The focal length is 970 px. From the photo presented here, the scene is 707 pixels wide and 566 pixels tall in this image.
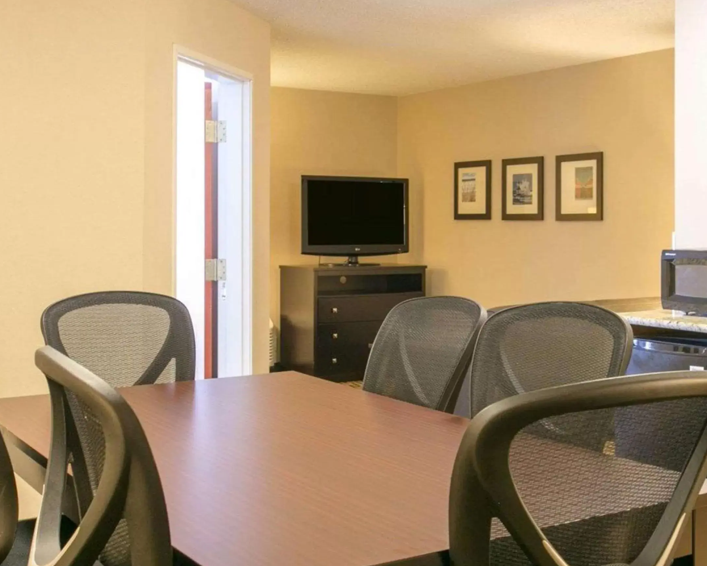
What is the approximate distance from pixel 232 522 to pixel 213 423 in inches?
31.2

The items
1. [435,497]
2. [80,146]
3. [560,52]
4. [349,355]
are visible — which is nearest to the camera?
[435,497]

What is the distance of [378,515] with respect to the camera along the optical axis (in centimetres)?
151

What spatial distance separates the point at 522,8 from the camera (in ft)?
16.2

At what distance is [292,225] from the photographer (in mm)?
7677

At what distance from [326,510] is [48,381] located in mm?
486

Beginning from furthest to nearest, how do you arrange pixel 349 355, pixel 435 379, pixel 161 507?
pixel 349 355
pixel 435 379
pixel 161 507

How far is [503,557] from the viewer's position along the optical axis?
4.11 feet

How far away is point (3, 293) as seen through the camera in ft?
12.3

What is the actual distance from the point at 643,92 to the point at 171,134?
10.7 ft

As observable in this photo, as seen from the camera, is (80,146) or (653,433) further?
(80,146)

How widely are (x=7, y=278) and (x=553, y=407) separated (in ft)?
10.2

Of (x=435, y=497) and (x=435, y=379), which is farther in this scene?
(x=435, y=379)

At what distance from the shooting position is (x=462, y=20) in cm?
523

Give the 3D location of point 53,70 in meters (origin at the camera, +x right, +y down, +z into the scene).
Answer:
(-1.19, -0.84, 3.85)

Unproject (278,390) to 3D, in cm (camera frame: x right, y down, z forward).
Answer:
(-21, 31, 275)

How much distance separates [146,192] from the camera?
410 cm

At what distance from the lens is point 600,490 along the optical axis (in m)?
1.25

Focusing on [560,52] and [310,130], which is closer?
[560,52]

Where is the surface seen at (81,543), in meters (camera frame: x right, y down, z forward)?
(-0.34, 0.33, 1.20)

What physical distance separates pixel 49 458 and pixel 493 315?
1343 millimetres

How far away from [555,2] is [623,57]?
1.59 meters

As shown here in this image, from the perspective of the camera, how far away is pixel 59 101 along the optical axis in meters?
3.87
